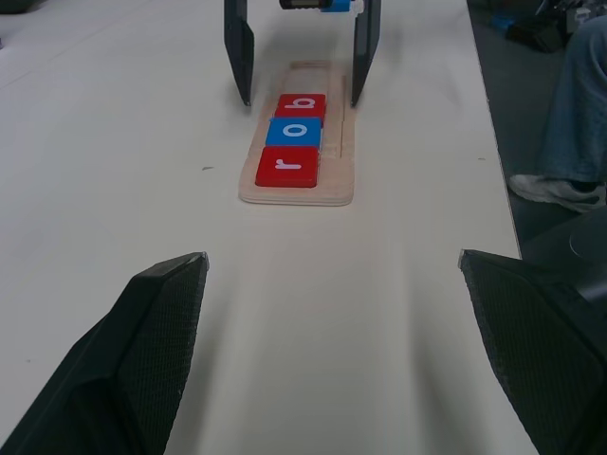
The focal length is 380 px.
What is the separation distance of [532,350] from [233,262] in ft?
0.388

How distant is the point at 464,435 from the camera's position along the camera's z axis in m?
0.113

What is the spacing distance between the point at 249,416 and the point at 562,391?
90mm

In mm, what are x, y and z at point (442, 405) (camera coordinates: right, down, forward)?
(45, 58, 120)

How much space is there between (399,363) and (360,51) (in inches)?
7.25

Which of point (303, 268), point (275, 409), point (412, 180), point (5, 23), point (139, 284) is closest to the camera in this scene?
point (139, 284)

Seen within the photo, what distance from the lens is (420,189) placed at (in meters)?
0.191

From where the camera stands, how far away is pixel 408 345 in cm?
13.4

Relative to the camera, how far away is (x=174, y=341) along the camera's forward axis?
7.8 cm

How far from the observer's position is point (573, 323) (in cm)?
6.2

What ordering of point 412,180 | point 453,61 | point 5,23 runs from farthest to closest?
point 5,23 → point 453,61 → point 412,180

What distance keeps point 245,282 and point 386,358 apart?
0.207ft

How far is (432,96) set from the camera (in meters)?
0.251

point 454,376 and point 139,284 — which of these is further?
point 454,376

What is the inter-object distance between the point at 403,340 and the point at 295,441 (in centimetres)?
5.1

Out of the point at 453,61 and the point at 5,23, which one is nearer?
the point at 453,61

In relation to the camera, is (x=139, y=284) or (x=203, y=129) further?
(x=203, y=129)

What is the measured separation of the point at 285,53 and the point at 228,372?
26.0 centimetres

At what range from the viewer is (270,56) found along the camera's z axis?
0.301m

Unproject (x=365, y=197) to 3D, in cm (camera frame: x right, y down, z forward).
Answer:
(3.0, -1.6, 18.8)

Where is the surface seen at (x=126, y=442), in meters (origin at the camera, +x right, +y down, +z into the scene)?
(-0.031, 0.038, 0.064)

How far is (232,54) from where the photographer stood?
0.774 ft

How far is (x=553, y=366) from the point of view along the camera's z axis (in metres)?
0.065
